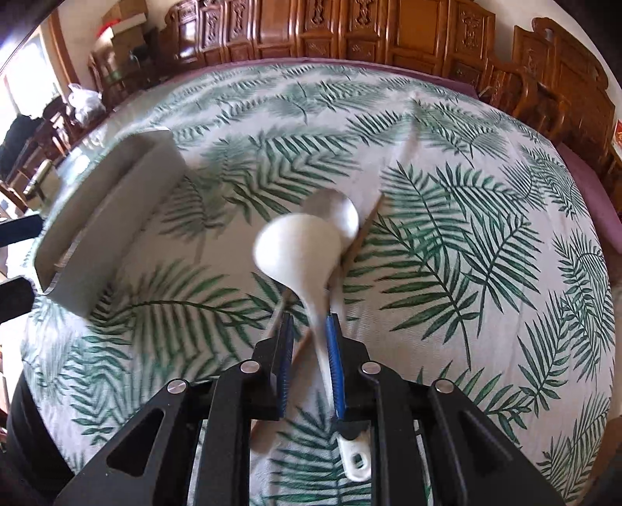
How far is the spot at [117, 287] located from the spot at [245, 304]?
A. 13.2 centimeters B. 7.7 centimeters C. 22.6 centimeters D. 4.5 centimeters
A
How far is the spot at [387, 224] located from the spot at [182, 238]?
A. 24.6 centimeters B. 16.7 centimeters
B
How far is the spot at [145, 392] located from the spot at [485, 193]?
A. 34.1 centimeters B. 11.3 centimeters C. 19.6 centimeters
A
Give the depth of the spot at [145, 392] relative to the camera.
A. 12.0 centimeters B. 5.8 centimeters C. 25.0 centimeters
A
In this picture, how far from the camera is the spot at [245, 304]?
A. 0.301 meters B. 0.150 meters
B
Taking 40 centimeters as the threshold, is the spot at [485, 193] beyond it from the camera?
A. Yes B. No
B
